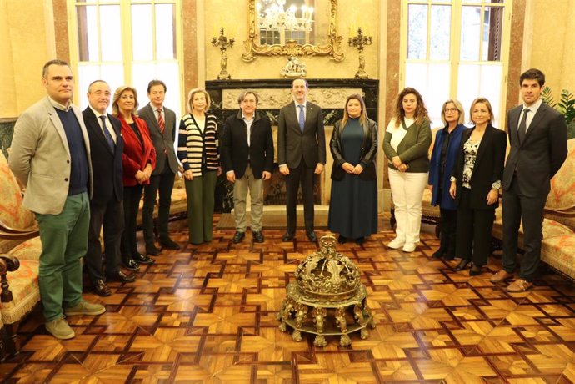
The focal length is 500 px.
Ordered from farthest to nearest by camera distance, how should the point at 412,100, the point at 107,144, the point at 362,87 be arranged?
the point at 362,87, the point at 412,100, the point at 107,144

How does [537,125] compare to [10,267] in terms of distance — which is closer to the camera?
[10,267]

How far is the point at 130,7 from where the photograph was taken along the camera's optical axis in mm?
6246

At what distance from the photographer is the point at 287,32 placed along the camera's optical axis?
20.2 feet

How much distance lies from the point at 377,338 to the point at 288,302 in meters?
0.56

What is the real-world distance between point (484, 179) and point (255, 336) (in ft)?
6.96

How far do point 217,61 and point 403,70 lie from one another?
2.35 m

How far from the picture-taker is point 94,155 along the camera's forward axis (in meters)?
3.26

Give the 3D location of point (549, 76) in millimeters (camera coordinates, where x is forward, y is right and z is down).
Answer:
(6316, 3321, -1463)

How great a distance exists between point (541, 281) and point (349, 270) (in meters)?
1.81

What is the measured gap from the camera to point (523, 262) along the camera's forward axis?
12.1ft

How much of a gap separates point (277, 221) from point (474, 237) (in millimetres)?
2513

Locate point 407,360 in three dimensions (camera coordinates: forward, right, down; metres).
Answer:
(2.65, 0.64, 0.89)

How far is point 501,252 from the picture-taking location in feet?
15.2

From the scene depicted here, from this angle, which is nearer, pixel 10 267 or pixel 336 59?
pixel 10 267

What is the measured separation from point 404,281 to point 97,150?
2.43 m

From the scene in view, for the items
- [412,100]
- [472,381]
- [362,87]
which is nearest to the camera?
[472,381]

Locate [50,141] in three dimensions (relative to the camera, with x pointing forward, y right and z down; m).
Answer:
(2.74, -1.30, -0.28)

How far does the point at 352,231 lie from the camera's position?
481 centimetres

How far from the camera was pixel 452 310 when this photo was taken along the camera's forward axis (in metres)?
3.32

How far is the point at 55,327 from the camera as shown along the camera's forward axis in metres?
2.90

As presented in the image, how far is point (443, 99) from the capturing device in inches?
256

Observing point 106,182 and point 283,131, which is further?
point 283,131
